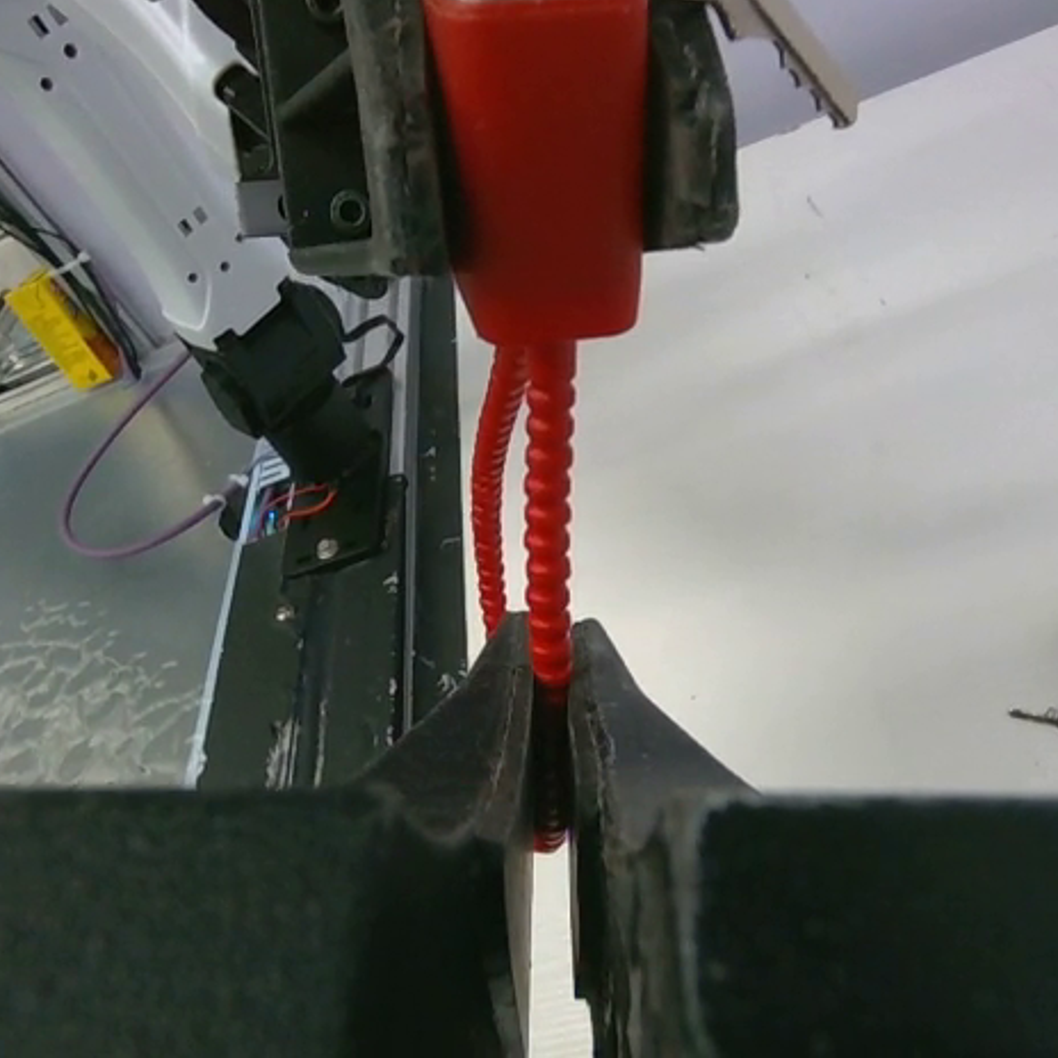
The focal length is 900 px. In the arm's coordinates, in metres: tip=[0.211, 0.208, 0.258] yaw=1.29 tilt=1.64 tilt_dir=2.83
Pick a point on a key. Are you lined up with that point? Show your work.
Key: pixel (751, 7)
Spot straight below the gripper: (795, 1031)
Error right in the image ≈ 0.049 m, ignoring height (the point only appears left of the landing spot because of the viewpoint)
Error up in the image ≈ -0.006 m, ignoring height (the point only appears above the landing spot because of the viewpoint)
Image right, in the arm's axes = (cos(yaw), sin(yaw)) = (cos(1.29), sin(1.29)) = (0.277, 0.961)
Image up, in the arm's axes = (-sin(yaw), cos(yaw)) = (-0.961, 0.277)
Move = error right × image right + error up × image up = 0.049 × (0.277, 0.961) + (-0.006) × (-0.961, 0.277) = (0.019, 0.045) m
Goal = tip + move = (0.211, 0.208) + (0.019, 0.045) = (0.230, 0.253) m
Length of the move = √(0.019² + 0.045²) = 0.049 m
Lined up (within 0.02 m)? 0.049 ≥ 0.02, so no
